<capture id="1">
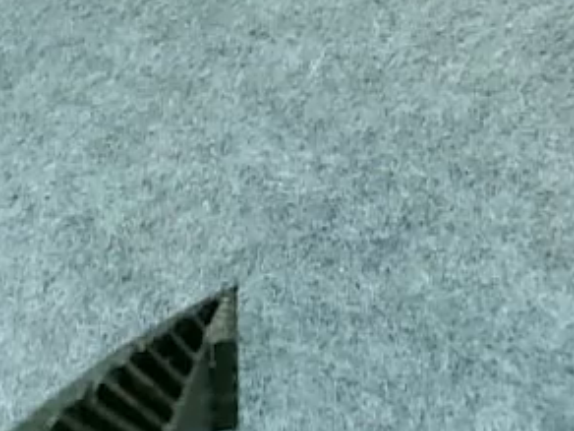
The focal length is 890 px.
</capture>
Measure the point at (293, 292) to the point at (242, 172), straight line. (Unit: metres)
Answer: 0.04
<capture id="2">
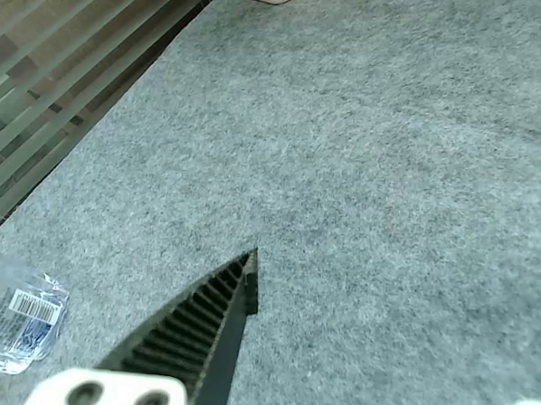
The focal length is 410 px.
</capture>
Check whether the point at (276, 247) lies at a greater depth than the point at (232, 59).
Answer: nope
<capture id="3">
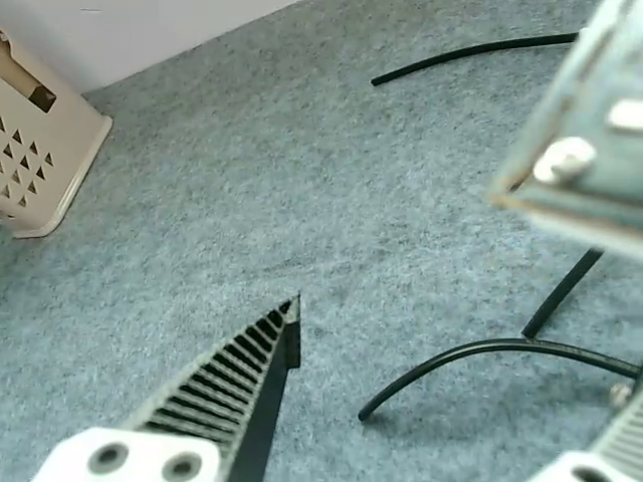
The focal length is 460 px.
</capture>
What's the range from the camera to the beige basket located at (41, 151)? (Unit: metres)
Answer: 0.40
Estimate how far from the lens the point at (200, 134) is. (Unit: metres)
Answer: 0.36
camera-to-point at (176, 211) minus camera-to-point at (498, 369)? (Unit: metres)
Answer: 0.14
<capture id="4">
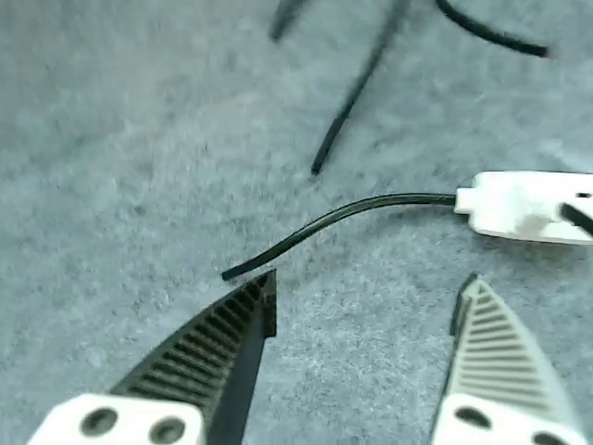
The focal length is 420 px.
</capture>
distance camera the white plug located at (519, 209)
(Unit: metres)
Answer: 0.17
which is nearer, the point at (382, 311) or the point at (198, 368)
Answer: point at (198, 368)
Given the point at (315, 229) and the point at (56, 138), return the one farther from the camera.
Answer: point at (56, 138)
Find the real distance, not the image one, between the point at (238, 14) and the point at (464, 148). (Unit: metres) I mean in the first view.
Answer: 0.09
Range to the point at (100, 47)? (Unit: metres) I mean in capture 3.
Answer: 0.49
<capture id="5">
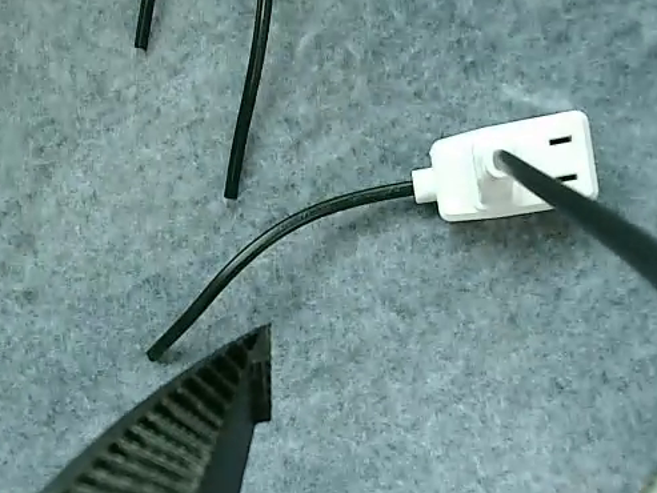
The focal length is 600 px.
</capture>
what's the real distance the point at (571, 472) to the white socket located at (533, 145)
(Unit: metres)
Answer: 0.11
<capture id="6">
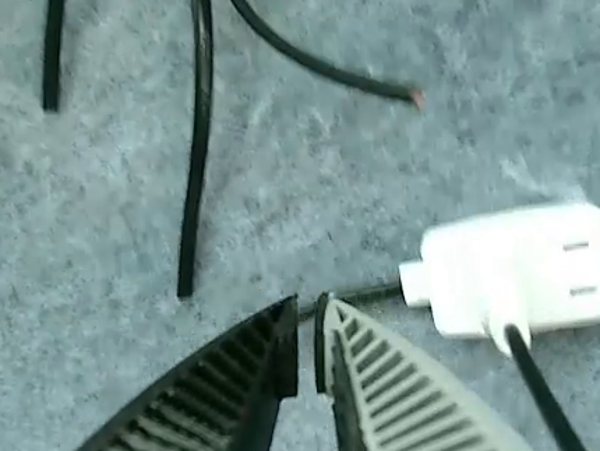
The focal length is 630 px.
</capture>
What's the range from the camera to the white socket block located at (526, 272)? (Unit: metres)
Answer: 0.16
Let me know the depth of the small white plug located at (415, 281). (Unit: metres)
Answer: 0.18
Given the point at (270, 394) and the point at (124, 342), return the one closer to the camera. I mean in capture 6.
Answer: point at (270, 394)
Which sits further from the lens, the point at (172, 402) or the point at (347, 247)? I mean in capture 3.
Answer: point at (347, 247)
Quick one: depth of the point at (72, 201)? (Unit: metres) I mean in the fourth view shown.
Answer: 0.24
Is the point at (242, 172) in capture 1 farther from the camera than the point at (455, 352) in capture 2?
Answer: yep
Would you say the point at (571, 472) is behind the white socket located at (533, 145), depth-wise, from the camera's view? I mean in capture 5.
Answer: yep
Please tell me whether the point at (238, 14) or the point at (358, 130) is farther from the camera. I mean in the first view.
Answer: point at (238, 14)
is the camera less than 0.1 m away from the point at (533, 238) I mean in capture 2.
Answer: nope
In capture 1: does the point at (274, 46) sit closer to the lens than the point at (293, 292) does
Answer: nope
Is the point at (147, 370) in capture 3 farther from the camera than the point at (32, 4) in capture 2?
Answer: nope
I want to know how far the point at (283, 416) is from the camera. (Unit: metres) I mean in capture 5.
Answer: 0.22
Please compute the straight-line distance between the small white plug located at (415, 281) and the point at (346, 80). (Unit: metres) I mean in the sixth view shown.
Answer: 0.06
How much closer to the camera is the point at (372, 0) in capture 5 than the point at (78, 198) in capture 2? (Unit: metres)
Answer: 0.09
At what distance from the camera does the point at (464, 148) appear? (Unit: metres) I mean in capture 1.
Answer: 0.21
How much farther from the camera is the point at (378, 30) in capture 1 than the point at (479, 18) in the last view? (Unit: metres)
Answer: 0.08
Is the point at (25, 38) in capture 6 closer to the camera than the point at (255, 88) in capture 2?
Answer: yep
